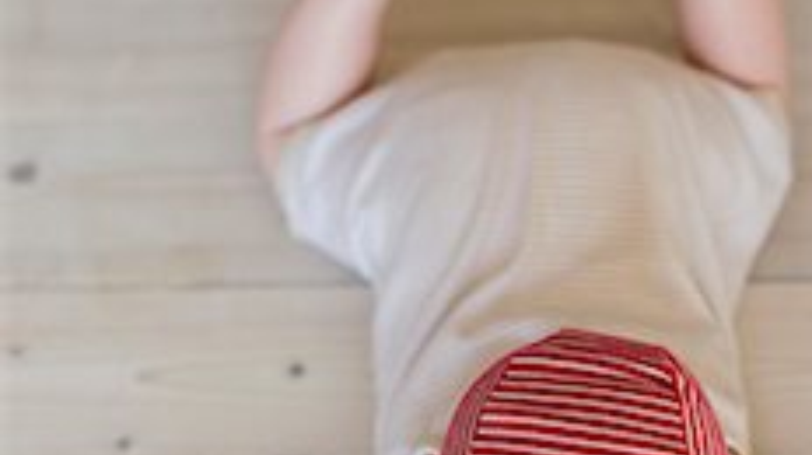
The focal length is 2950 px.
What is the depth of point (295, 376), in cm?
158.4
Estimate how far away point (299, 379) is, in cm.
158.3
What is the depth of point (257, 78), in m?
1.639
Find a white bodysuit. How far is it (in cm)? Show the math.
Position in the image: (540, 218)
Opposite edges: (295, 236), (792, 169)
Size in pixels = sqrt((792 - 295)^2 + (236 - 169)^2) = 501 px
True size: about 25.9 cm
Depth = focal length * true size / size in pixels = 2950 * 25.9 / 501 = 152.5 cm
